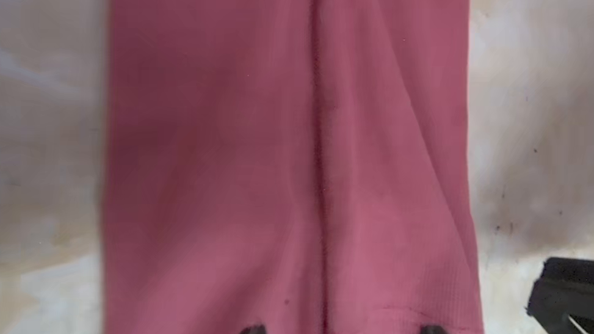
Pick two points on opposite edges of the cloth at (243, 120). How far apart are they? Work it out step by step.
Real span ~ 16.4 cm
Edge pixels: (107, 120), (467, 120)
Span in pixels = 467 - 107 = 360 px
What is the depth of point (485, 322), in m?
0.228
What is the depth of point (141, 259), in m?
0.151
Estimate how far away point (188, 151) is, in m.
0.157
